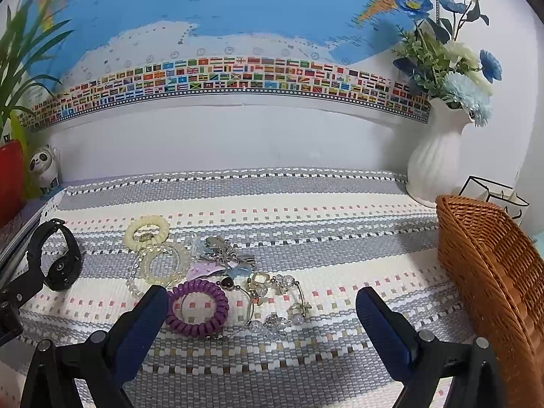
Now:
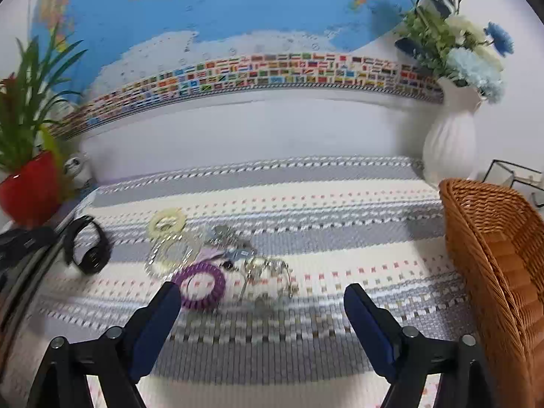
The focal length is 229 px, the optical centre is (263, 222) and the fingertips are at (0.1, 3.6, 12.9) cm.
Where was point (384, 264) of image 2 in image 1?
[386, 278]
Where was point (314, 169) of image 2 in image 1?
[304, 180]
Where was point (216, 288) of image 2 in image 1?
[219, 310]
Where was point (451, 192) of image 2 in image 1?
[448, 207]
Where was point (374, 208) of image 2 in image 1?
[367, 221]
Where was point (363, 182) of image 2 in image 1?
[353, 195]
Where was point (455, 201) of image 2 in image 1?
[453, 215]
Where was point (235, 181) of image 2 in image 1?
[222, 188]
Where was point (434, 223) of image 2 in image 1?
[424, 236]
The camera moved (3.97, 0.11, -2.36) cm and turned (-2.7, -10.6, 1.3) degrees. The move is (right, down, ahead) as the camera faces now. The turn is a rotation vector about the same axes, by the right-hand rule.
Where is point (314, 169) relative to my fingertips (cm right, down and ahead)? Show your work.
Same point in image 1: (304, 180)
Lens distortion: small
With the camera's turn undone = (304, 180) rotated by (2.7, 10.6, -1.3) degrees = (349, 165)
Parallax in x = 349 - 314 = 35 px
Pixels from centre = 349 - 263 = 86 px
Depth = (focal length × move right - pixels from centre × move ahead) / parallax = (229 × 3.97 - 86 × (-2.36)) / 35 = (909.13 - (-202.96)) / 35 = 1112.09 / 35 = 31.8 cm
Right of the camera ≈ 7.3 cm
Down from the camera ≈ -7.6 cm
Offset = (right, down, depth) - fingertips = (7.3, -7.6, 31.8) - (0.1, 3.6, 12.9) = (7.2, -11.2, 18.9) cm
Between the fingers? no
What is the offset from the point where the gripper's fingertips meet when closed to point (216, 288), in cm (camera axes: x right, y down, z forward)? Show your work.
Same point in image 1: (219, 310)
Lens distortion: small
With the camera's turn undone = (219, 310) rotated by (2.7, 10.6, -1.3) degrees = (264, 297)
Parallax in x = 264 - 216 = 48 px
Pixels from centre = 264 - 263 = 1 px
Depth = (focal length × move right - pixels from centre × move ahead) / parallax = (229 × 3.97 - 1 × (-2.36)) / 48 = (909.13 - (-2.36)) / 48 = 911.49 / 48 = 19.0 cm
Right of the camera ≈ -4.1 cm
Down from the camera ≈ 5.7 cm
Offset = (right, down, depth) - fingertips = (-4.1, 5.7, 19.0) - (0.1, 3.6, 12.9) = (-4.2, 2.1, 6.1) cm
Between the fingers? no
